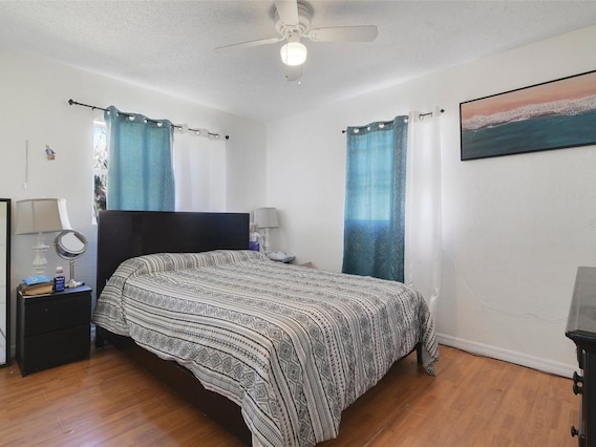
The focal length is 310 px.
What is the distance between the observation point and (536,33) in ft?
7.97

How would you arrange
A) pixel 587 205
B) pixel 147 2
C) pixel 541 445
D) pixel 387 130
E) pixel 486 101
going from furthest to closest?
pixel 387 130, pixel 486 101, pixel 587 205, pixel 147 2, pixel 541 445

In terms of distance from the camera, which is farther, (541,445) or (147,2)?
(147,2)

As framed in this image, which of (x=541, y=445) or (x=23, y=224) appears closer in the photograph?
(x=541, y=445)

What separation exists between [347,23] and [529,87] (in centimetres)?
160

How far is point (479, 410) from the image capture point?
1.96 metres

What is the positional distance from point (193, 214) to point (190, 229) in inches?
6.8

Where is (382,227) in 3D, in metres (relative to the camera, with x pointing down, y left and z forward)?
(0.04, -0.93, 3.42)

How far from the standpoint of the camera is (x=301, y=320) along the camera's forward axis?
5.28 feet

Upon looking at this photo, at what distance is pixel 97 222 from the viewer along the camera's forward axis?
118 inches

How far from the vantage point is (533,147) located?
2557 millimetres

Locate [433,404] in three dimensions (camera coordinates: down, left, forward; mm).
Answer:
(1172, -878, 2017)

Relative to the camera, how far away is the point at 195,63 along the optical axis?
2.84 metres

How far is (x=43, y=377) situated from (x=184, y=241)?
1.60m

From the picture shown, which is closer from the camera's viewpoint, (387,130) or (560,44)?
(560,44)

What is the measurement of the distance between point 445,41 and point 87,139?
335 centimetres

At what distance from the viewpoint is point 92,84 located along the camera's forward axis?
9.83ft

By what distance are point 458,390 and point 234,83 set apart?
11.1ft

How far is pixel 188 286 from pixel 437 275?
7.39ft

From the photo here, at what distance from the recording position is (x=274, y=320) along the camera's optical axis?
1570 mm

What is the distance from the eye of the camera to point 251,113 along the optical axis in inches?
168

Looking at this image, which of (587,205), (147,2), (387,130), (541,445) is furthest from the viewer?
(387,130)

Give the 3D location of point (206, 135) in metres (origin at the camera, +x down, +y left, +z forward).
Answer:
(-1.10, 1.15, 3.85)
